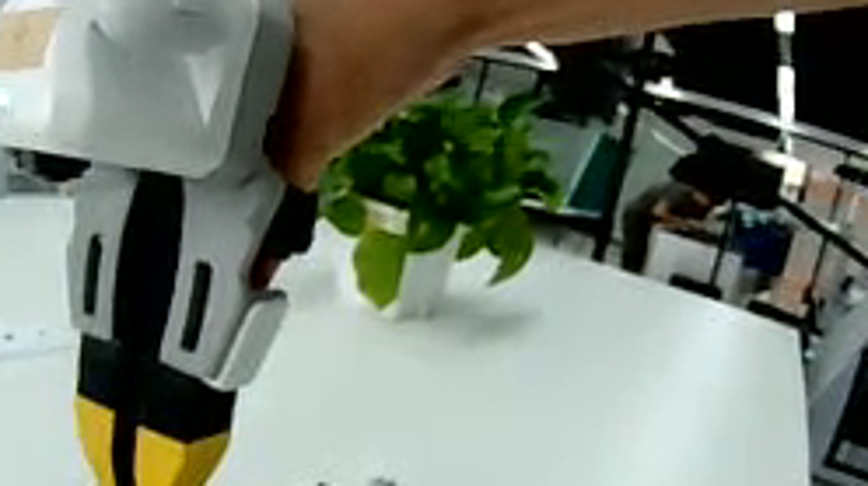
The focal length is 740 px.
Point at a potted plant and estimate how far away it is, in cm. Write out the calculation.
Pixel: (435, 190)
Endpoints: (353, 242), (540, 154)
Apparent size = sqrt((540 - 353)**2 + (242 - 154)**2) = 207 px
True size ~ 24.3 cm
Depth = focal length * true size / apparent size = 740 * 24.3 / 207 = 86.9 cm
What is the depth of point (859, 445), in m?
2.746
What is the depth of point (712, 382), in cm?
97.9
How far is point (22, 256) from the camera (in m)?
0.739
